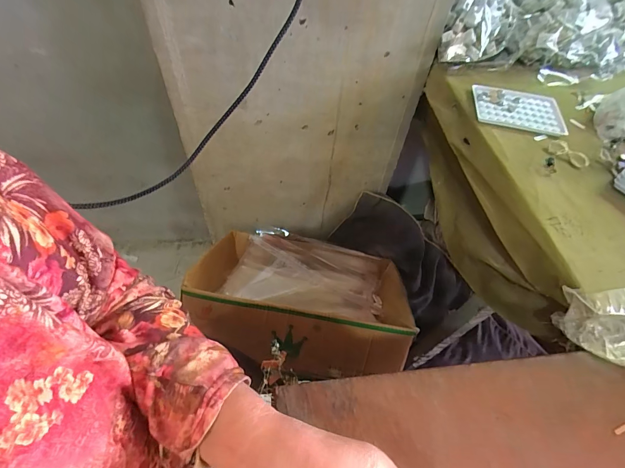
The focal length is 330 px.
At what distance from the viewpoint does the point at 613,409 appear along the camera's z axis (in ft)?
1.039

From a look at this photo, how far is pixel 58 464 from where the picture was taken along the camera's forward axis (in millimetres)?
186

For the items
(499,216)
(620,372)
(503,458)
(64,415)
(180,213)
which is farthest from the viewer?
(180,213)

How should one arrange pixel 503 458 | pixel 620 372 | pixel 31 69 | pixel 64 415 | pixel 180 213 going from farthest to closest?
pixel 180 213 → pixel 31 69 → pixel 620 372 → pixel 503 458 → pixel 64 415

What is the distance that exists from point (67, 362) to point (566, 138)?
0.649 metres

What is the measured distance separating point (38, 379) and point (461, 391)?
32.5cm

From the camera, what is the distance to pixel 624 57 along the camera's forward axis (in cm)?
66.1

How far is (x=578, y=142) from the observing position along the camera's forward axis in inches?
19.41

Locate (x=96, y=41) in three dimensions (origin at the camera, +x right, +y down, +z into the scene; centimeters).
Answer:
(-40.0, -35.6, 61.5)

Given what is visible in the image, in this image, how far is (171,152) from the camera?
32.68 inches

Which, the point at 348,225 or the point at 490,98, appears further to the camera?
the point at 348,225

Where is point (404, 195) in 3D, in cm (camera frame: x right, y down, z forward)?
(34.8, -14.7, 125.1)

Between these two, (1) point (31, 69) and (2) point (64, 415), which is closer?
(2) point (64, 415)

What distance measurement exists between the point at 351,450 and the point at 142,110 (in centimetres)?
77.7

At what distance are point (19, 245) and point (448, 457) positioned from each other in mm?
348

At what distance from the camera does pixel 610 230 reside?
400mm

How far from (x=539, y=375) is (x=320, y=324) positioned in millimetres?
331

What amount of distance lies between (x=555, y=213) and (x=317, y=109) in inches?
16.37

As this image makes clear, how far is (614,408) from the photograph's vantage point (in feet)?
1.039

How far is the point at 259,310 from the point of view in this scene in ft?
1.900

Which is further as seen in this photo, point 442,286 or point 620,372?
point 442,286

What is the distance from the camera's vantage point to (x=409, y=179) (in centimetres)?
117.8

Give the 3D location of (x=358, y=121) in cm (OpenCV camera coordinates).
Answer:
(9.4, -22.9, 67.5)
